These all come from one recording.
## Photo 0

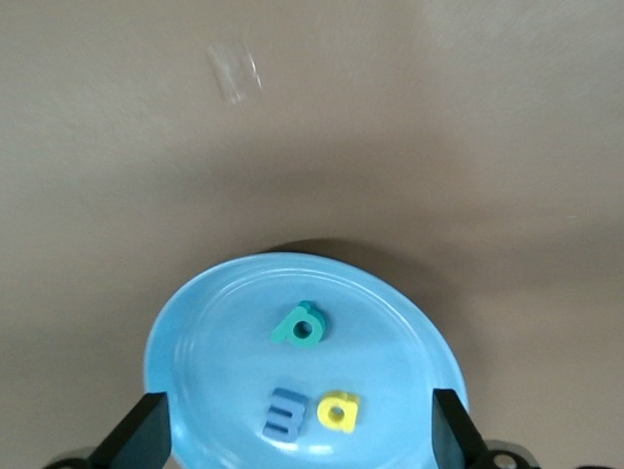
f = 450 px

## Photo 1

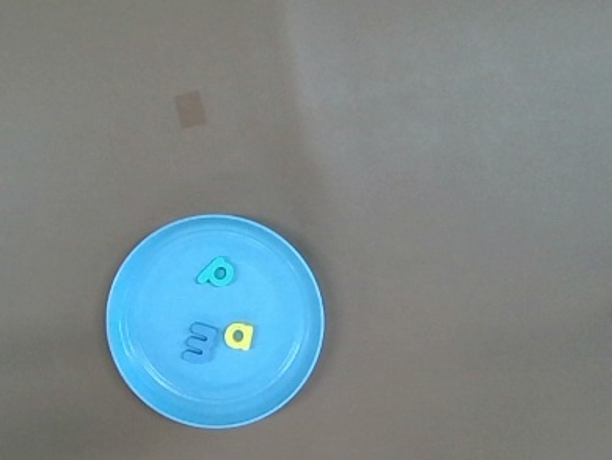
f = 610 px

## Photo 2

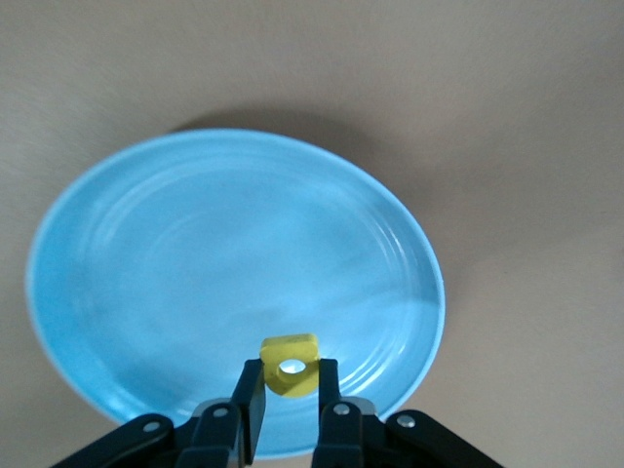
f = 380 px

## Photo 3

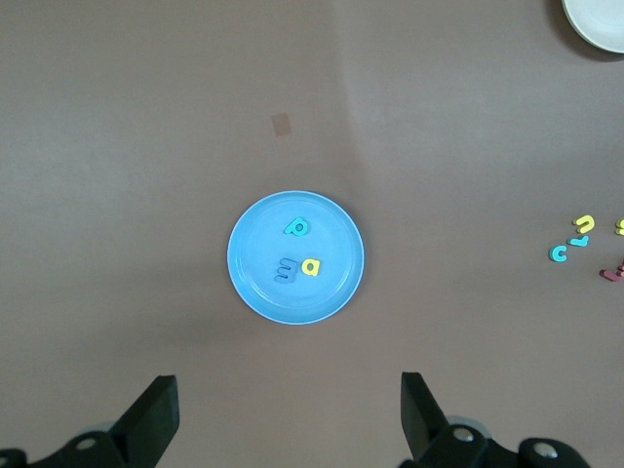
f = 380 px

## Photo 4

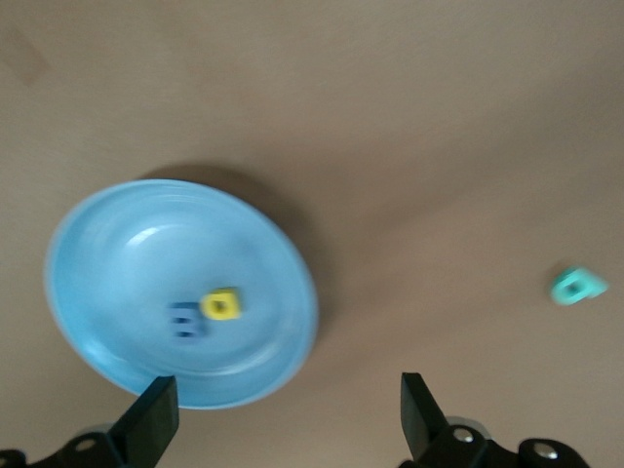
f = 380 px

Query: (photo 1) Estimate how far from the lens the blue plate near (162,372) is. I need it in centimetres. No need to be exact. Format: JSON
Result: {"estimate_cm": 55}
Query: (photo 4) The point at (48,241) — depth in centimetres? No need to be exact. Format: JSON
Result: {"estimate_cm": 29}
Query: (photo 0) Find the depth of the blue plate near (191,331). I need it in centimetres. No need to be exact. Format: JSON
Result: {"estimate_cm": 28}
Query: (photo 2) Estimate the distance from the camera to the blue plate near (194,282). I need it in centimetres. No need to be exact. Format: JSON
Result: {"estimate_cm": 19}
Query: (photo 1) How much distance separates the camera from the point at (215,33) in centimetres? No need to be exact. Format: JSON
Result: {"estimate_cm": 55}
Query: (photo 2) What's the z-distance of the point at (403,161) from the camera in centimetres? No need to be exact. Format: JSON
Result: {"estimate_cm": 17}
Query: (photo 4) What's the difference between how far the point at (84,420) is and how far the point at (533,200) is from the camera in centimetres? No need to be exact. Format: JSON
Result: {"estimate_cm": 10}
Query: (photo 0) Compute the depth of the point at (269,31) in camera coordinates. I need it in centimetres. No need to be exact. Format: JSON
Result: {"estimate_cm": 23}
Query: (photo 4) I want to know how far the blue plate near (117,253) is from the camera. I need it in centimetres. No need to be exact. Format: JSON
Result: {"estimate_cm": 28}
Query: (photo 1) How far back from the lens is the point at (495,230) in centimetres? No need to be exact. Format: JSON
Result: {"estimate_cm": 59}
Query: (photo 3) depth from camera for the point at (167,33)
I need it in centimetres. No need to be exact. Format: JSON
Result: {"estimate_cm": 52}
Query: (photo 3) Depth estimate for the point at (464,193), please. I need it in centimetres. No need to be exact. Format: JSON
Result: {"estimate_cm": 56}
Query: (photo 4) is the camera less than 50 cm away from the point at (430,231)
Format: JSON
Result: {"estimate": true}
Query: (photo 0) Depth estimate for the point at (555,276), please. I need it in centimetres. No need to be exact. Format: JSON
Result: {"estimate_cm": 23}
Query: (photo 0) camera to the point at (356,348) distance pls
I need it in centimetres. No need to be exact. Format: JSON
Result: {"estimate_cm": 27}
